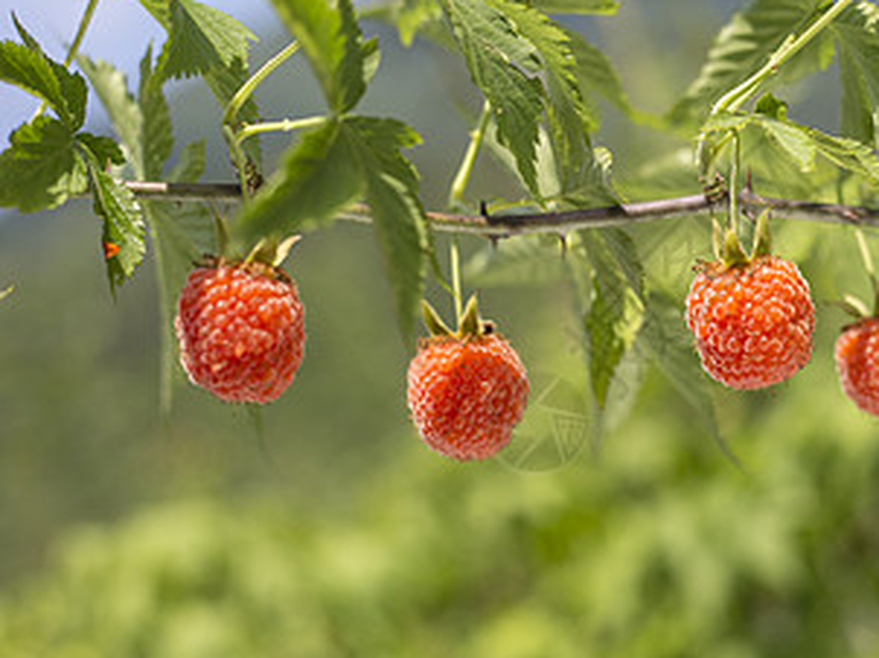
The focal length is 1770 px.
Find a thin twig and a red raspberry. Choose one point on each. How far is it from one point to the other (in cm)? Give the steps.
Thin twig: at (694, 208), depth ≈ 26.2 cm
Red raspberry: at (240, 330), depth ≈ 24.5 cm
Difference across the image ≈ 6.6 cm
Depth difference = 26.2 − 24.5 = 1.7 cm
Distance = √(difference across the image² + depth difference²) = √(6.6² + 1.7²) = 6.8 cm
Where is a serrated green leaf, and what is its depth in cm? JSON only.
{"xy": [490, 48], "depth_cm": 23.7}
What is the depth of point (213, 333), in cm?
24.4
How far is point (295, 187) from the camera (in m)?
0.207
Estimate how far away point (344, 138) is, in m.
0.214
